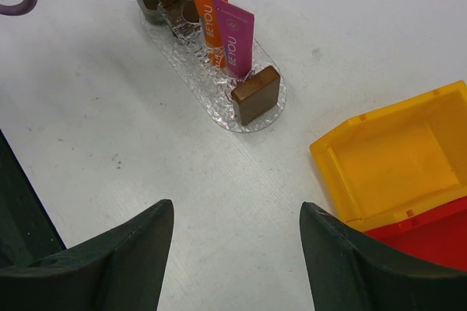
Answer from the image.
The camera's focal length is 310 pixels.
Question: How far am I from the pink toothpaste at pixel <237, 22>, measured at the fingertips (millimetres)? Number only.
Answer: 210

